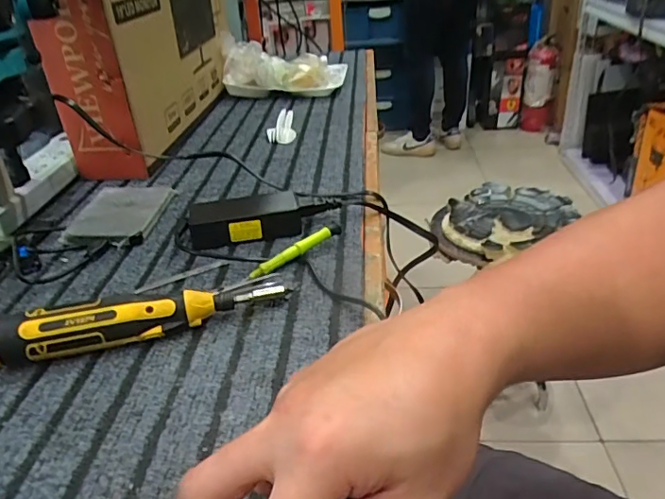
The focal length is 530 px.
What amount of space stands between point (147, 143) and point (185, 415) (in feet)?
1.48

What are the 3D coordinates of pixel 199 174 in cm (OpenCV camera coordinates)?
(-17.5, -9.9, 70.0)

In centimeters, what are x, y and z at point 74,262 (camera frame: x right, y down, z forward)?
(-25.6, 1.3, 52.4)

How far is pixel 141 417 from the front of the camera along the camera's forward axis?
13.51 inches

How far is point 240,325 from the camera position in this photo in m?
0.41

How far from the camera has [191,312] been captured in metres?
0.41

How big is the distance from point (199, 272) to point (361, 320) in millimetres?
167

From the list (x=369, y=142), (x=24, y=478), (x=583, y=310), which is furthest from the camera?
(x=369, y=142)

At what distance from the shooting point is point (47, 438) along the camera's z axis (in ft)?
1.10

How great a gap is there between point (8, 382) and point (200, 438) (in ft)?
0.54

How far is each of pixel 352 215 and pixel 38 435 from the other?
13.51 inches

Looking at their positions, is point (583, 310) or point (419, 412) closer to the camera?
point (419, 412)

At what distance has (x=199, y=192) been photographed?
64.9 cm

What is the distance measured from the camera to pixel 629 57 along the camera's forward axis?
2.27 m

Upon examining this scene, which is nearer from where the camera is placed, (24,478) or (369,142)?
(24,478)

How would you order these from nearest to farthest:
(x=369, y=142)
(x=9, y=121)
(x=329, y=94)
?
(x=9, y=121), (x=369, y=142), (x=329, y=94)

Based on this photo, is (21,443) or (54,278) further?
(54,278)

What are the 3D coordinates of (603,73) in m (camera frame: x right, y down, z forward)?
(1.197, -0.779, 2.340)

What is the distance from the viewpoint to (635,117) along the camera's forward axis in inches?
81.41

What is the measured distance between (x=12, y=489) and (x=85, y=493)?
4.5 cm

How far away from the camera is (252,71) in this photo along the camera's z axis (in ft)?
3.32

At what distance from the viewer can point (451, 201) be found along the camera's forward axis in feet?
4.21

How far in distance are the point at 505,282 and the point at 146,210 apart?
42.1 centimetres
